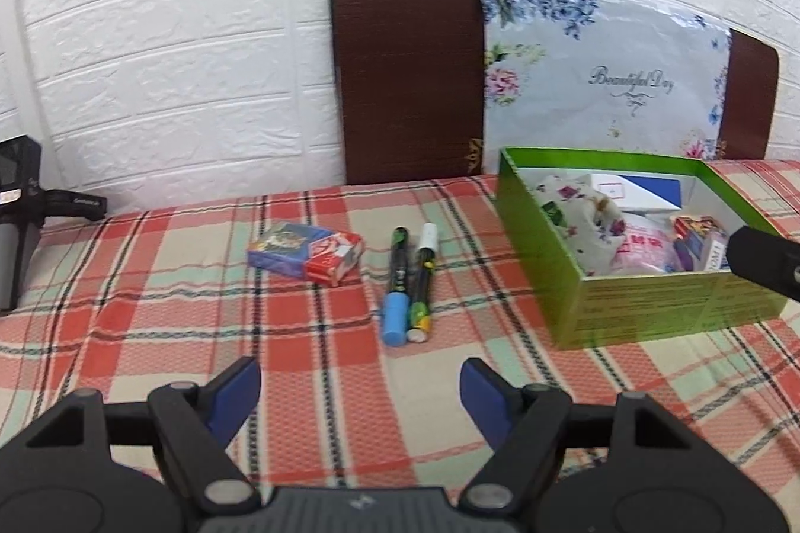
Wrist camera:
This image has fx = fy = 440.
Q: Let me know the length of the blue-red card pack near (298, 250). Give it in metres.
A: ~0.094 metres.
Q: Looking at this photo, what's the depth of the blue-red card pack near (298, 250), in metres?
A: ~0.378 metres.
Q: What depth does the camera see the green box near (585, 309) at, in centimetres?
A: ~26.3 centimetres.
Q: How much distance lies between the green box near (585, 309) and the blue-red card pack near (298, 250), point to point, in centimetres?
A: ~23.4 centimetres.
